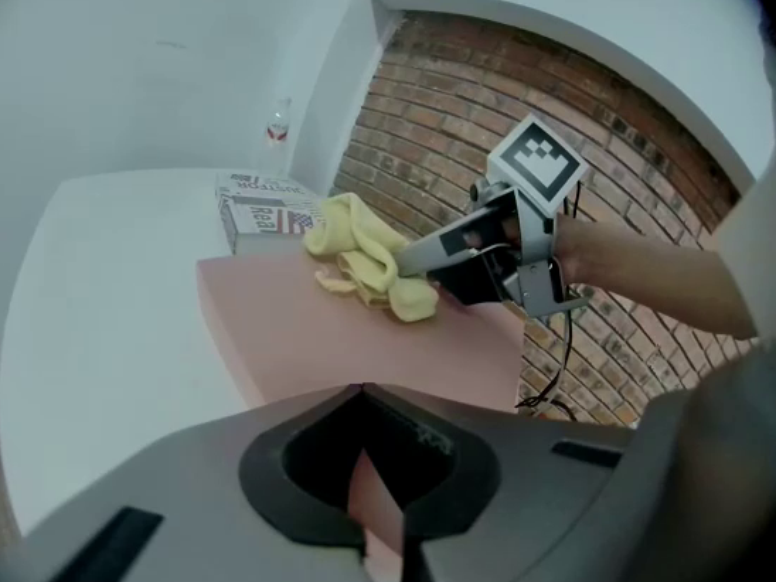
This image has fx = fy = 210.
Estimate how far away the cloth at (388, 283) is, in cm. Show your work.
Actual span ≈ 12.0 cm
Edge pixels: (322, 225), (427, 317)
Apparent span = √((427 - 322)² + (317 - 225)²) = 140 px
Depth = focal length × actual span / apparent span = 210 × 12.0 / 140 = 18.0 cm
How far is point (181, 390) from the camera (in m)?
0.12
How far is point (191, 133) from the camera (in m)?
0.41
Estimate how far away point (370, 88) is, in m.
0.59
